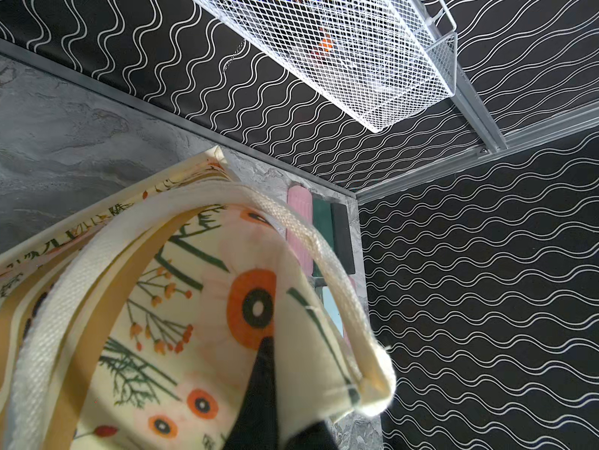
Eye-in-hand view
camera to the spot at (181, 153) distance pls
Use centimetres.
47.4 centimetres.
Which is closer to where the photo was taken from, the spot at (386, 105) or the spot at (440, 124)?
The spot at (386, 105).
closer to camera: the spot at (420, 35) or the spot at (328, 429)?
The spot at (328, 429).
